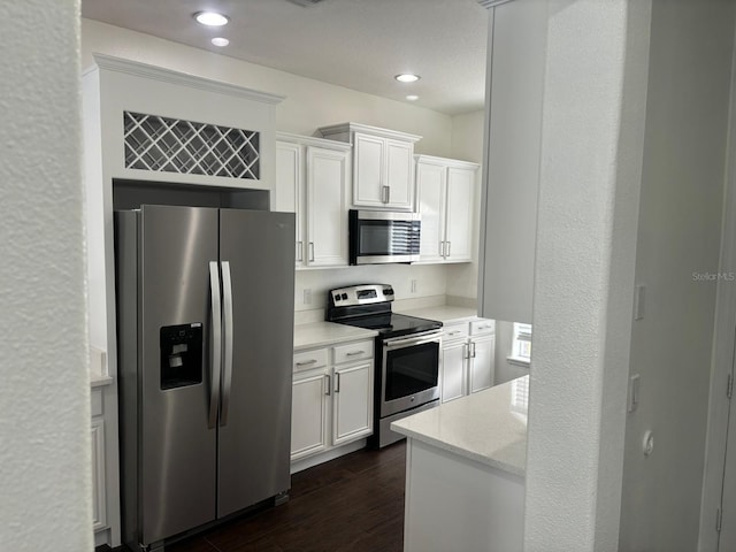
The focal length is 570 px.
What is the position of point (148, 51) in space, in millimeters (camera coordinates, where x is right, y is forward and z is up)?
(-1268, 3275, 1301)

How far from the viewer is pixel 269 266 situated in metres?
3.01

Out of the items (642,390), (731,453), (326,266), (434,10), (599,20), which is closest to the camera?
(599,20)

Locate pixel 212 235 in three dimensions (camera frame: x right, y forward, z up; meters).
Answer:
(-0.76, 2.75, 0.20)

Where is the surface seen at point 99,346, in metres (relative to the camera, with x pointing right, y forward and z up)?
(-1.34, 2.83, -0.35)

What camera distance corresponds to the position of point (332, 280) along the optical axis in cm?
441

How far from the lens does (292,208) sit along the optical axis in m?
3.75

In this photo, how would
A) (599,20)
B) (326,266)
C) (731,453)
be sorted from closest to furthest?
(599,20), (731,453), (326,266)

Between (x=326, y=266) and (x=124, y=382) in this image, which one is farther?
(x=326, y=266)

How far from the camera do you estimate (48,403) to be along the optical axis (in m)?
0.40

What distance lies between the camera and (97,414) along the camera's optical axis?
8.80 feet

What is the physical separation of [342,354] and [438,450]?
1.80m

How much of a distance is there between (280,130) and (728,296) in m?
2.91

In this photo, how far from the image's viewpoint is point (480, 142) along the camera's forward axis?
5.26m

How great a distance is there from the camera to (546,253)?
1496 mm

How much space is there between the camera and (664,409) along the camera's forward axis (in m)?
1.92

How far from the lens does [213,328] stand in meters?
2.77

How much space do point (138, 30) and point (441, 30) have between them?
1.69 m

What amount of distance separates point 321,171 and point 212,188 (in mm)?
846

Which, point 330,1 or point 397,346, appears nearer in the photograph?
point 330,1

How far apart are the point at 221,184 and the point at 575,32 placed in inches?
81.3

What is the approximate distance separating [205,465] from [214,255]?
3.48 feet

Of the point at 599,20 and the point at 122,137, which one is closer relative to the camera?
the point at 599,20
